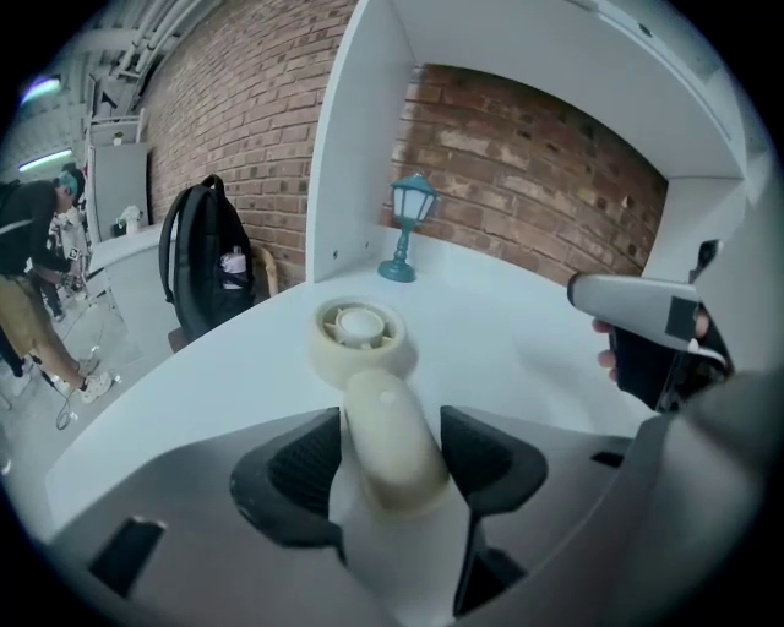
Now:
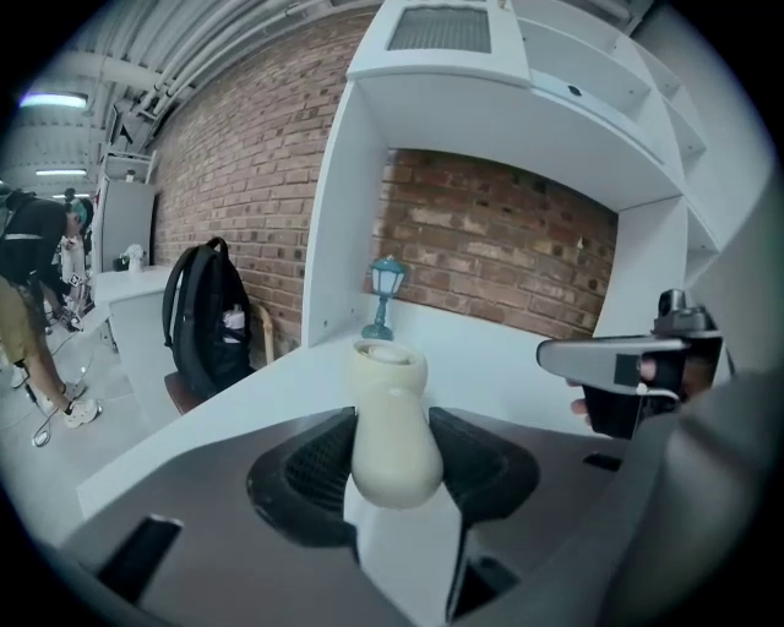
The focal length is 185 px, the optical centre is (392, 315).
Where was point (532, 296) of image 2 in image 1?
[570, 249]
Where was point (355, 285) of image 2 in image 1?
[370, 216]
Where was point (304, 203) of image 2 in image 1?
[309, 129]
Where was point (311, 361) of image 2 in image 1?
[318, 297]
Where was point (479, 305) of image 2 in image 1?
[513, 250]
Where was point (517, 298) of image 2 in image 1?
[554, 247]
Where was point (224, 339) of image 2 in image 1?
[224, 286]
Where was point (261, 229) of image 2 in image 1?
[261, 163]
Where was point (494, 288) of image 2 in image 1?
[530, 232]
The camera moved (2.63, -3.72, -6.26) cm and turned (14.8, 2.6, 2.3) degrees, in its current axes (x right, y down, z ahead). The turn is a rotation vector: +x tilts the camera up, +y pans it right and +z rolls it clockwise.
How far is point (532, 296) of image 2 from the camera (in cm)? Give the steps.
Same point in image 1: (570, 249)
Lens distortion: too large to triangulate
Estimated depth: about 49.8 cm
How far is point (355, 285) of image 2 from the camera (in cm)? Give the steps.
Same point in image 1: (370, 216)
Lens distortion: too large to triangulate
Estimated depth: about 47.5 cm
